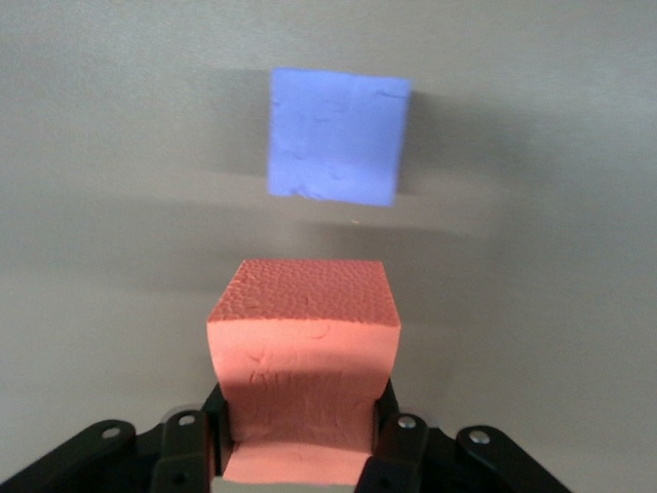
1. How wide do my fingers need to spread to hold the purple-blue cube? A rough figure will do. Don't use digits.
Sixty-one millimetres
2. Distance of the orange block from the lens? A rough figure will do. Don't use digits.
One hundred twenty-two millimetres
